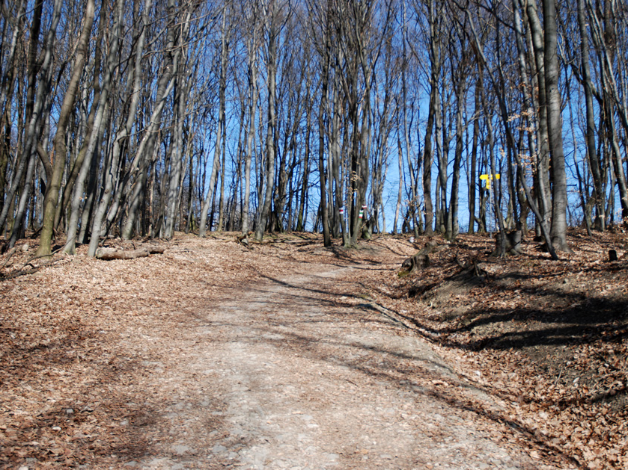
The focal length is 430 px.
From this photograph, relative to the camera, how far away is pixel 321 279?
11733 mm

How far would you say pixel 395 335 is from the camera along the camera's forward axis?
6.44 m

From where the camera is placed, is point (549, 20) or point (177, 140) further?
point (177, 140)

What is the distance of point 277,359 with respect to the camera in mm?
5225

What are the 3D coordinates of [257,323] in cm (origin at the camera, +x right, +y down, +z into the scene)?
(-90, 142, 688)

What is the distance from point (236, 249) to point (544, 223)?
1022 centimetres

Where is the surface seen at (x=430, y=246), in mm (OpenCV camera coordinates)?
(3929, 405, 14303)

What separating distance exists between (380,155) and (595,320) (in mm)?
23690

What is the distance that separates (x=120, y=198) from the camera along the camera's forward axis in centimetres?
1136

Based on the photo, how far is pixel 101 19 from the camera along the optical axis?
1002 centimetres

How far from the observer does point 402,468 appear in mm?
3118

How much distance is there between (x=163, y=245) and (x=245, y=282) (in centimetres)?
404

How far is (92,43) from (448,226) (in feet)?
50.3

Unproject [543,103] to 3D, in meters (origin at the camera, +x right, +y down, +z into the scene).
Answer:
(5.11, -2.93, 9.32)

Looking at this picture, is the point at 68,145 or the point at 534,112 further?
the point at 68,145

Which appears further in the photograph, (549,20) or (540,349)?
(549,20)

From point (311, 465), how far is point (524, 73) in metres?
10.5

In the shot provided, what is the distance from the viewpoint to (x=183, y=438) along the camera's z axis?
11.0ft

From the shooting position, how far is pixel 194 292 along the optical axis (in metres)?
8.94

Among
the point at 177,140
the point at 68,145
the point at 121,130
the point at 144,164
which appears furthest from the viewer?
the point at 68,145

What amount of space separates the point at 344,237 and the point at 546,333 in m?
12.7

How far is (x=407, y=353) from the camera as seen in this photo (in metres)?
5.70

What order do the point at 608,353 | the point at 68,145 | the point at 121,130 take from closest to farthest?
the point at 608,353
the point at 121,130
the point at 68,145
